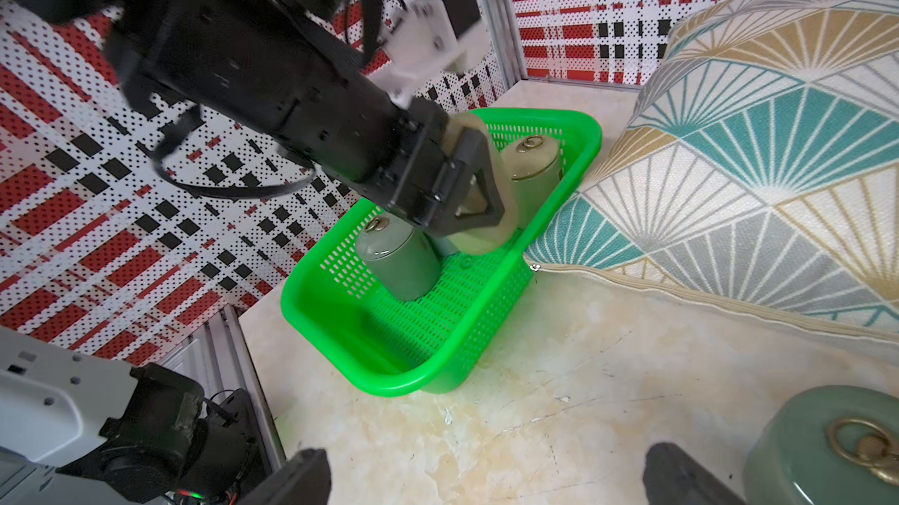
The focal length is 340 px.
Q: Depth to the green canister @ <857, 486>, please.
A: approx. 16.0 cm
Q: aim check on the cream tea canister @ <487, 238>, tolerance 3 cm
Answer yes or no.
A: yes
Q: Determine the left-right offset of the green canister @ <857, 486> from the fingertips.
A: right by 17.7 cm
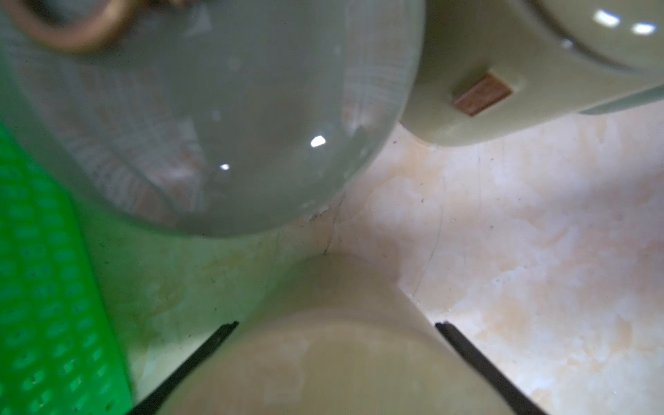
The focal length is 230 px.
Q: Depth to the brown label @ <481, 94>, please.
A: approx. 7.1 cm
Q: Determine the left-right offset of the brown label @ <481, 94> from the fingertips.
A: right by 4.5 cm
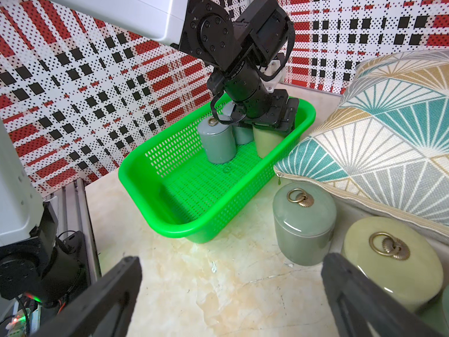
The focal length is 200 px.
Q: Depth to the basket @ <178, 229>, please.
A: approx. 25.8 cm
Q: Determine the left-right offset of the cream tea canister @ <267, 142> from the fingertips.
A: right by 8.1 cm
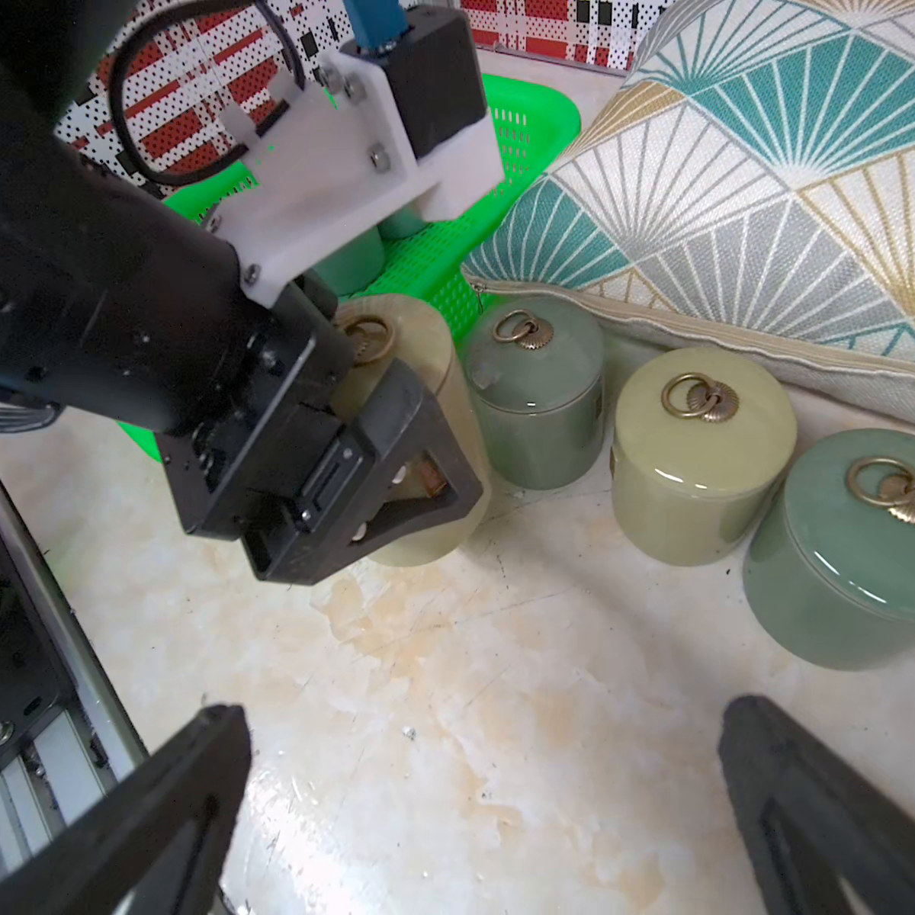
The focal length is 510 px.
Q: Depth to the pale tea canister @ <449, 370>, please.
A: approx. 17.7 cm
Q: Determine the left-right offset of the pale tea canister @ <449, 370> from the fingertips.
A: left by 1.1 cm
